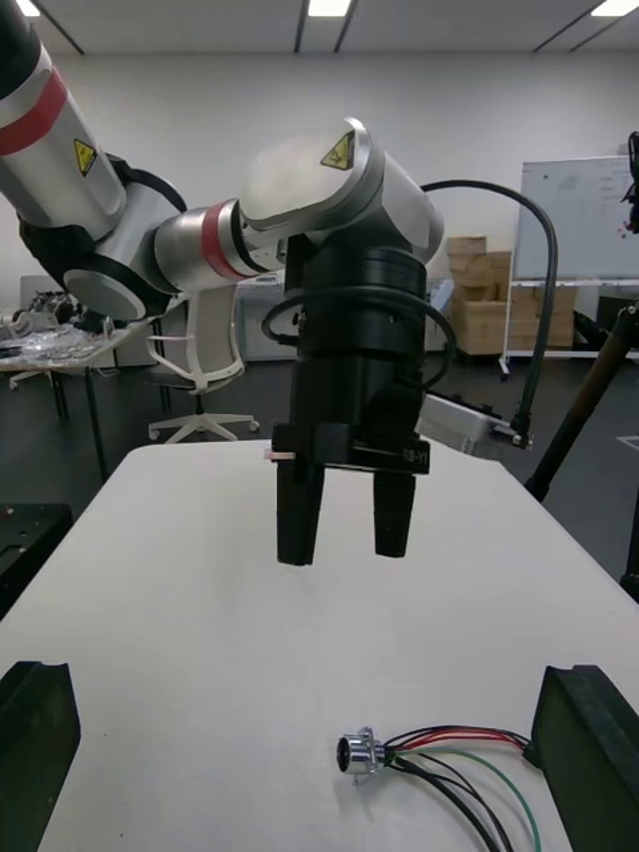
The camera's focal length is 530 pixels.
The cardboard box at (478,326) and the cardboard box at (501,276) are 585mm apart.
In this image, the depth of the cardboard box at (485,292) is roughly 5130mm.
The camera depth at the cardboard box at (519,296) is 4820mm.
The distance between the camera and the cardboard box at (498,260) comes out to 5019mm.
